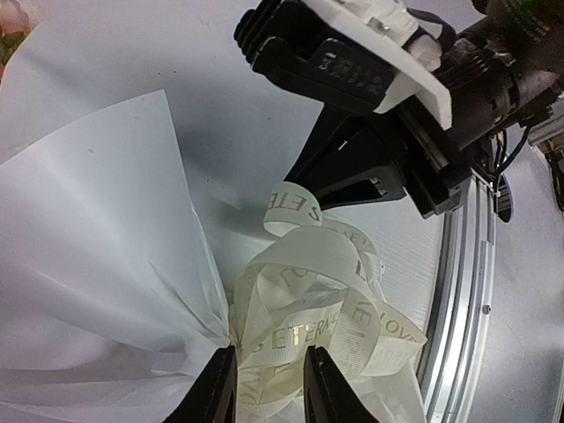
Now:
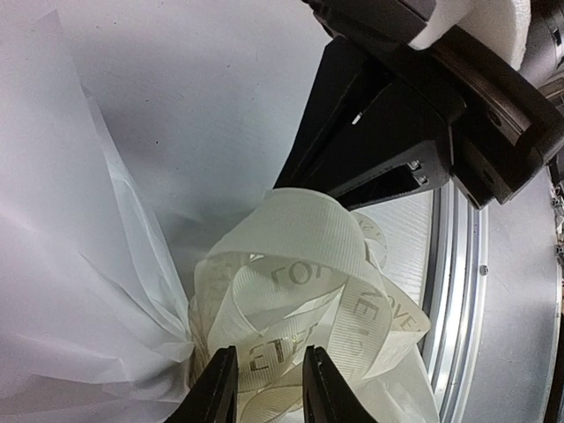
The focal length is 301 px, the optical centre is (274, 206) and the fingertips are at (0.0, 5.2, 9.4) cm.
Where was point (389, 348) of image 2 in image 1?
[383, 351]
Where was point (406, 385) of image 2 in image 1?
[400, 398]
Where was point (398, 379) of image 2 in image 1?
[393, 392]
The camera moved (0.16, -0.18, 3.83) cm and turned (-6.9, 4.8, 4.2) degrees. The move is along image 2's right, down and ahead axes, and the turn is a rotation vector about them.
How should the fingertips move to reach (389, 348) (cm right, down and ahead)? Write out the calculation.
Match in image 1: (383, 351)
Lens distortion: too large to triangulate
Estimated depth ~ 11.1 cm
Right of the camera ~ 4.9 cm
Down from the camera ~ 6.0 cm
Offset = (right, down, depth) - fingertips = (4.9, 6.0, 11.1) - (0.0, 5.2, 9.4) = (4.9, 0.8, 1.7) cm
Would closing now pinch that exact spot? maybe
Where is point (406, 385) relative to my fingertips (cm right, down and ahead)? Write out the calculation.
Match in image 1: (400, 398)
Lens distortion: too large to triangulate
Estimated depth ~ 13.7 cm
Right of the camera ~ 7.4 cm
Down from the camera ~ 10.1 cm
Offset = (right, down, depth) - fingertips = (7.4, 10.1, 13.7) - (0.0, 5.2, 9.4) = (7.4, 4.9, 4.3) cm
Would closing now pinch that exact spot? no
